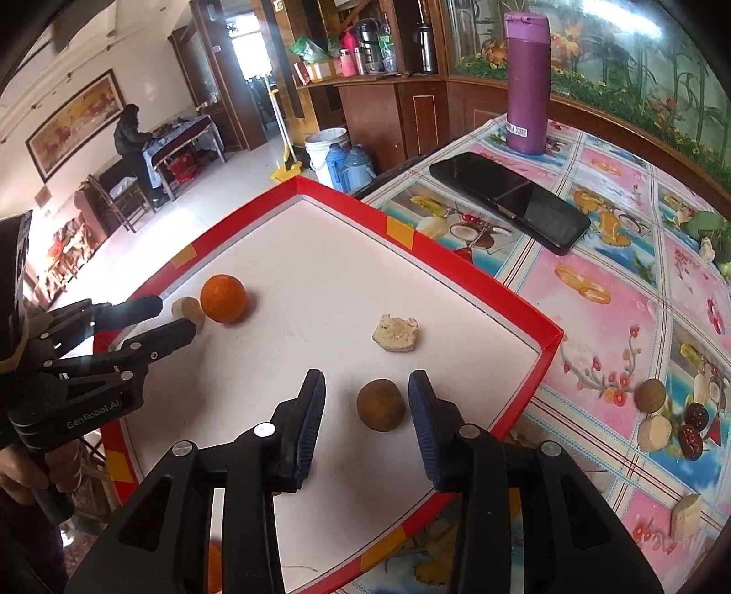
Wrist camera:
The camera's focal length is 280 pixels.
To hide the black phone, which half of the photo should you cover, the right or left?
Options: right | left
right
If the camera faces along -z, as in OpenGL, which would have the larger z coordinate, the black phone or the brown round fruit near (382, 409)?
Options: the black phone | the brown round fruit
the brown round fruit
Suppose a lens blur is added that grows stronger with distance from the camera. Which of the black phone or the brown round fruit near (382, 409) would be less blurred?
Options: the black phone | the brown round fruit
the brown round fruit
